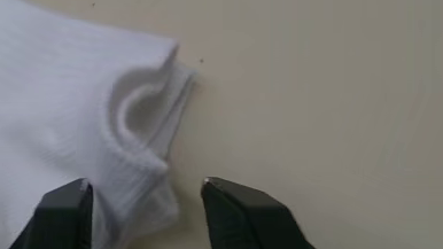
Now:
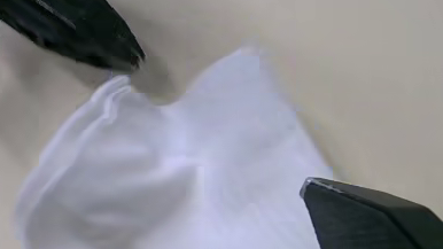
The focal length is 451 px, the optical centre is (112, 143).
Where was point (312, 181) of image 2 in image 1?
on the gripper
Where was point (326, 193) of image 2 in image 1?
on the gripper
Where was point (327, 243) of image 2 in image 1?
on the gripper
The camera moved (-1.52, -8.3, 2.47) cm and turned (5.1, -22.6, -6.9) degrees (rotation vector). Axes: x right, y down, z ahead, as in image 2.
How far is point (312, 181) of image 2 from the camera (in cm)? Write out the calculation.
Match in image 1: it moves with the camera, so can't triangulate
Depth ≈ 9.9 cm
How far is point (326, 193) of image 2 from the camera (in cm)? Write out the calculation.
Match in image 1: it moves with the camera, so can't triangulate
Depth ≈ 9.3 cm
